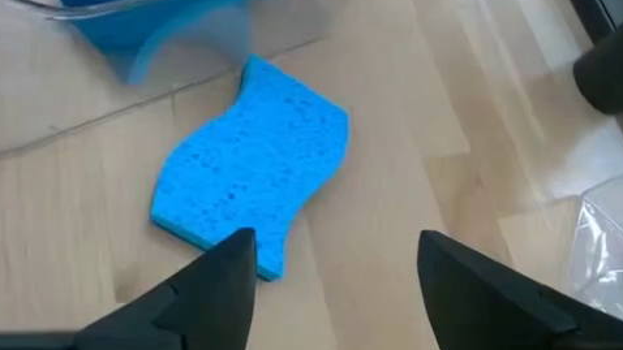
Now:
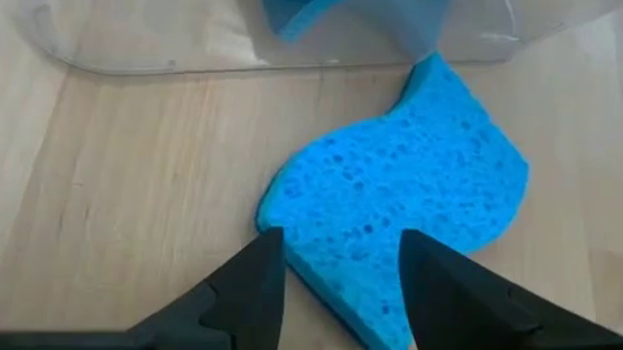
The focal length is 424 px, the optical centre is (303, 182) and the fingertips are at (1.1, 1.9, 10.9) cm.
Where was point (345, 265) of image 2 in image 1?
[220, 225]
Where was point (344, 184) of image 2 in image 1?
[204, 171]
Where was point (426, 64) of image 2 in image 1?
[249, 64]
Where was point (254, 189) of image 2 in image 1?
[144, 197]
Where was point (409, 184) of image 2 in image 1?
[255, 155]
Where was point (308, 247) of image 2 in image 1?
[190, 222]
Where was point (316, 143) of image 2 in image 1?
[176, 150]
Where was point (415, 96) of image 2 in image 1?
[244, 92]
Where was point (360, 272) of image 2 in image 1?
[233, 228]
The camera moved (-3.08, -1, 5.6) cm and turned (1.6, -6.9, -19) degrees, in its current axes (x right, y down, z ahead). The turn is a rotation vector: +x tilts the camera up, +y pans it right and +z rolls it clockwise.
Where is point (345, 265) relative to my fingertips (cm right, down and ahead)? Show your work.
Match in image 1: (220, 225)
Lens distortion: small
With the camera's turn undone = (220, 225) rotated by (-1.6, 6.9, 19) degrees = (260, 215)
Shift in x = 260 - 345 = -85 px
Pixels from centre = 260 - 303 = -43 px
Depth = (focal length * move right - pixels from centre * move ahead) / shift = (424 * (-3.08) - (-43) * 5.6) / (-85) = (-1305.92 - (-240.8)) / (-85) = -1065.12 / (-85) = 12.5 cm
Right of the camera = (x - centre x) * depth / focal length = (345 - 303) * 12.5 / 424 = 1.2 cm
Down from the camera = (y - centre y) * depth / focal length = (265 - 182) * 12.5 / 424 = 2.4 cm
From the fingertips = (right, down, depth) - fingertips = (1.2, 2.4, 12.5) - (1.1, 1.9, 10.9) = (0.1, 0.5, 1.6) cm
Would the fingertips close on that exact spot? maybe
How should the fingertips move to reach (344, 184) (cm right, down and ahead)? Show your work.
Match in image 1: (204, 171)
Lens distortion: small
With the camera's turn undone = (204, 171) rotated by (-1.6, 6.9, 19) degrees = (263, 160)
Shift in x = 263 - 344 = -81 px
Pixels from centre = 263 - 303 = -40 px
Depth = (focal length * move right - pixels from centre * move ahead) / shift = (424 * (-3.08) - (-40) * 5.6) / (-81) = (-1305.92 - (-224)) / (-81) = -1081.92 / (-81) = 13.4 cm
Right of the camera = (x - centre x) * depth / focal length = (344 - 303) * 13.4 / 424 = 1.3 cm
Down from the camera = (y - centre y) * depth / focal length = (184 - 182) * 13.4 / 424 = 0.1 cm
From the fingertips = (right, down, depth) - fingertips = (1.3, 0.1, 13.4) - (1.1, 1.9, 10.9) = (0.2, -1.8, 2.5) cm
Would the fingertips close on that exact spot? no
